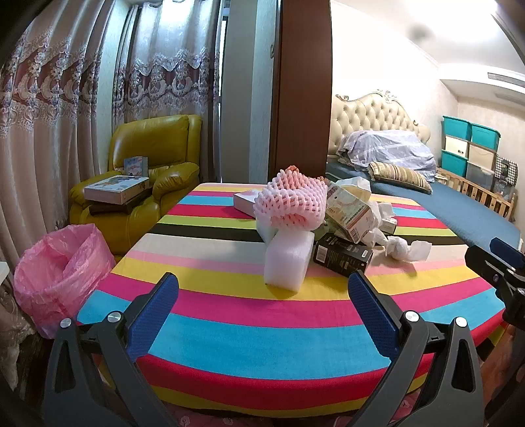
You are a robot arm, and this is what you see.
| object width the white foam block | 5.5 centimetres. |
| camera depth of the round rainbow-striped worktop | 18.9 centimetres. |
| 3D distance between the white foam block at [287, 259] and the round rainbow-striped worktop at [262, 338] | 9.6 centimetres. |
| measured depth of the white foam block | 23.5 centimetres. |
